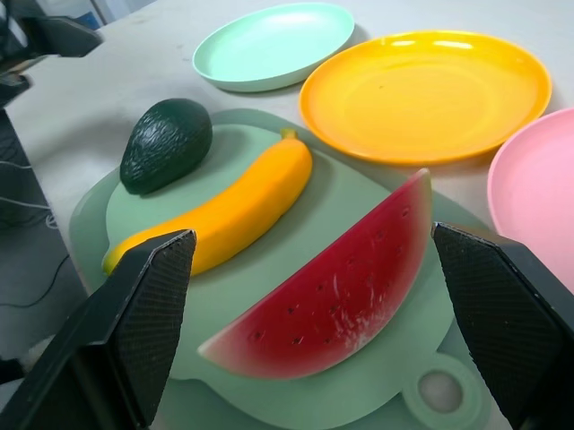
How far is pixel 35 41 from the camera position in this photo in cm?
27.6

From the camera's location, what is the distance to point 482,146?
243mm

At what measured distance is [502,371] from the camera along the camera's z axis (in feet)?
0.23

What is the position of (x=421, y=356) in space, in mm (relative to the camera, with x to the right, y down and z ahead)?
(71, 72, 177)

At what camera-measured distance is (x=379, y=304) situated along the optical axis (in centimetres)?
16.8

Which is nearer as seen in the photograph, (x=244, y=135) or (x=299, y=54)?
(x=244, y=135)

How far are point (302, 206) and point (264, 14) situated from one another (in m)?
0.35

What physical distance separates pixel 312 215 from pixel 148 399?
19.5 cm

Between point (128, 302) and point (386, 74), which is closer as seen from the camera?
point (128, 302)

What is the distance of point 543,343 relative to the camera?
0.199 feet

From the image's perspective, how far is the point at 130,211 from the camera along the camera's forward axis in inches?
11.50

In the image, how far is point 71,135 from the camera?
41.0cm

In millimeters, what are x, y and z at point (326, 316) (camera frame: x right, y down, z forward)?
(19, 44, 154)

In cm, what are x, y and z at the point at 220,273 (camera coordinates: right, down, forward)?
(-4.2, 4.0, 23.7)

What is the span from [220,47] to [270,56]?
0.293 ft

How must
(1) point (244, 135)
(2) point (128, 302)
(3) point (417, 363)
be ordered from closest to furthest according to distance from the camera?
1. (2) point (128, 302)
2. (3) point (417, 363)
3. (1) point (244, 135)

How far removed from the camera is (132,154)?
0.28 m

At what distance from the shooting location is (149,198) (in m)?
0.30

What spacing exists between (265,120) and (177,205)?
0.12 metres

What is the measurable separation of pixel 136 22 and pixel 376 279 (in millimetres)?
700

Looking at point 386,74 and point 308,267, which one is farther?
point 386,74

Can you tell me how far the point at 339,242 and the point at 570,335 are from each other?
91 millimetres

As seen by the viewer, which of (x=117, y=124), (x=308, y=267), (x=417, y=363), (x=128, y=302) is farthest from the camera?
(x=117, y=124)
